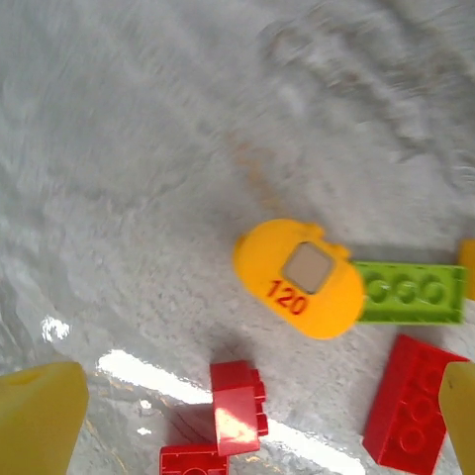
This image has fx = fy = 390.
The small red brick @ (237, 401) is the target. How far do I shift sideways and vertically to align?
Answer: 0.4 in to the left, 2.6 in down
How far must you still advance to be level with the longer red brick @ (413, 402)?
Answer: roughly 2.8 in
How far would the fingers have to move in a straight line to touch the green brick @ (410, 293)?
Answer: roughly 5.4 in
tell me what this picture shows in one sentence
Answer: a few red and green toy bricks and a rounded yellow-orange piece lie on a shiny grey surface, with yellow gripper fingers poking in at the edges.
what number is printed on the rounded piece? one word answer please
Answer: 120
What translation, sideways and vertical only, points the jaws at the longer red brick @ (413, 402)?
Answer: 3.0 in to the right, 3.4 in down
